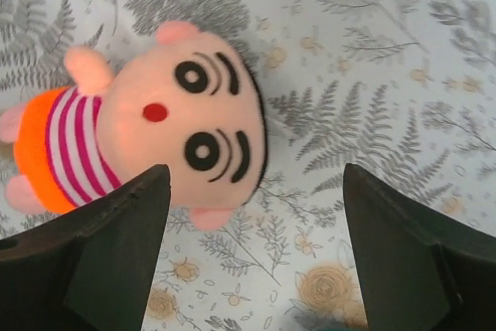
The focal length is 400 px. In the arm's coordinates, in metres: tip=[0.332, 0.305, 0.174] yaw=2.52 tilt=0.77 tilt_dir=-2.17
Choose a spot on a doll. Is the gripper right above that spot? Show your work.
Doll: pixel (182, 108)
Spot straight below the gripper: (263, 136)
Error right in the picture ≈ -0.044 m
Error up in the picture ≈ 0.020 m
Picture right, in the arm's axes = (cos(yaw), sin(yaw)) = (cos(2.52), sin(2.52)) = (-0.813, 0.582)
Picture up, in the arm's axes = (-sin(yaw), cos(yaw)) = (-0.582, -0.813)
Move = error right × picture right + error up × picture up = -0.044 × (-0.813, 0.582) + 0.020 × (-0.582, -0.813) = (0.024, -0.042) m
Target = tip + move = (0.332, 0.305) + (0.024, -0.042) = (0.356, 0.263) m
Length of the move = √(0.024² + (-0.042)²) = 0.048 m
Lined up (within 0.02 m)? 0.048 ≥ 0.02, so no
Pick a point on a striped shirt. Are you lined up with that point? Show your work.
Striped shirt: pixel (84, 177)
Spot straight below the gripper: (263, 136)
Error right in the picture ≈ -0.112 m
Error up in the picture ≈ -0.025 m
Picture right, in the arm's axes = (cos(yaw), sin(yaw)) = (cos(2.52), sin(2.52)) = (-0.813, 0.582)
Picture up, in the arm's axes = (-sin(yaw), cos(yaw)) = (-0.582, -0.813)
Move = error right × picture right + error up × picture up = -0.112 × (-0.813, 0.582) + (-0.025) × (-0.582, -0.813) = (0.106, -0.045) m
Target = tip + move = (0.332, 0.305) + (0.106, -0.045) = (0.438, 0.260) m
Length of the move = √(0.106² + (-0.045)²) = 0.115 m
Lined up (within 0.02 m)? 0.115 ≥ 0.02, so no
